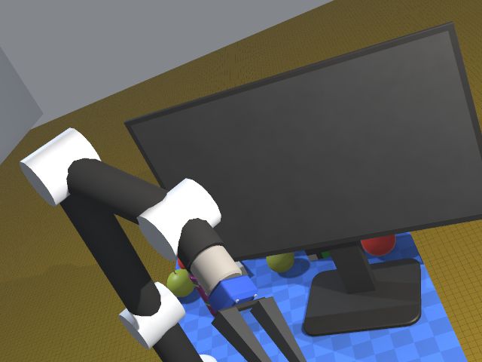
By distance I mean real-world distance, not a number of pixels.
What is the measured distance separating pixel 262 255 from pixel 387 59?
0.45 meters

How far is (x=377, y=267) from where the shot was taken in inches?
46.97

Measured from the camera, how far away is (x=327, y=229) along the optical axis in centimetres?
107.2

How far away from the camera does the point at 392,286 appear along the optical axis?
3.723ft

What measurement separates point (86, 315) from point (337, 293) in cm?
203.0

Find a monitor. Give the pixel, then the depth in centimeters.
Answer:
[334,167], 99.3 centimeters

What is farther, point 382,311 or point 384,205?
point 382,311

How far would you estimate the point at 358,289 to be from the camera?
1151 millimetres

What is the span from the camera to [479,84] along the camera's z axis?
3.21 metres

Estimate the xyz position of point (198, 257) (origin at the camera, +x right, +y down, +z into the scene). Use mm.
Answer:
(-54, 97, 767)

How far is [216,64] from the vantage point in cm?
538.7

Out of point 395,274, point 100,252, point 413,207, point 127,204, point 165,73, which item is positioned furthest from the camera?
point 165,73

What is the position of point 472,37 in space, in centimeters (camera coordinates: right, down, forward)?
(142.4, -88.2, 371.3)

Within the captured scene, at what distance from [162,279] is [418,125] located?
217.5 centimetres

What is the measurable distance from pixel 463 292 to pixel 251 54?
3515 mm

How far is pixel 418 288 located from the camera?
1.10m

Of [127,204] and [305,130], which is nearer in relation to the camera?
[127,204]

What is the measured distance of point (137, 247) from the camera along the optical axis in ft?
10.72
